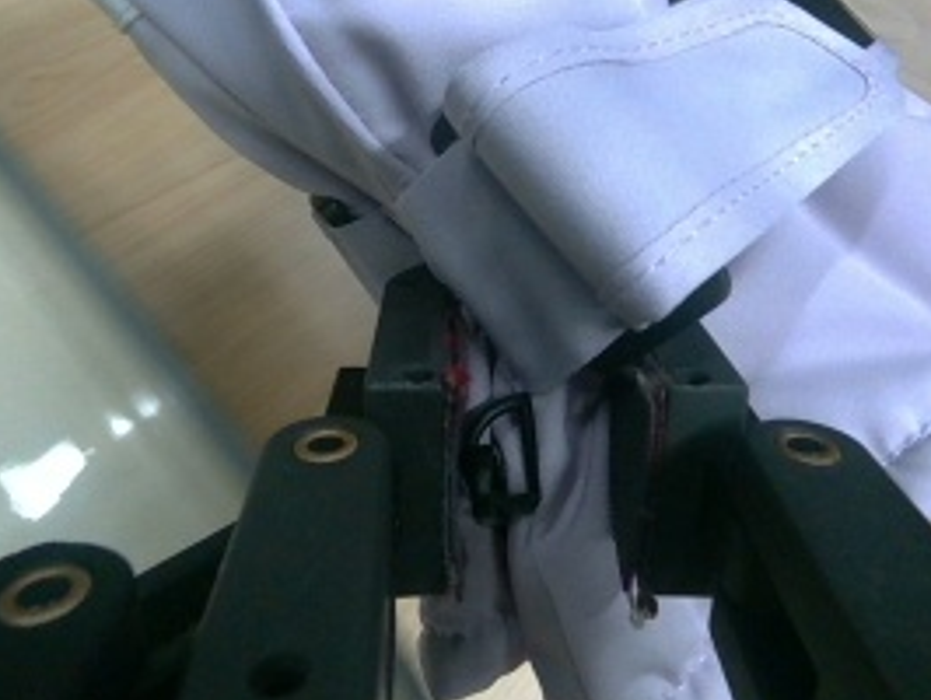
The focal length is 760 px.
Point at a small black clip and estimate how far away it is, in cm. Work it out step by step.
Position in the image: (498, 505)
Edges: (491, 400), (506, 522)
Span in pixels = sqrt((506 - 491)**2 + (522 - 400)**2) = 123 px
Physical span ~ 1.4 cm
Depth = focal length * physical span / span in pixels = 760 * 1.4 / 123 = 8.7 cm
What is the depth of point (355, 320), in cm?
25.8
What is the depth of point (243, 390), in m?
0.240
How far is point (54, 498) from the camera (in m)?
0.216
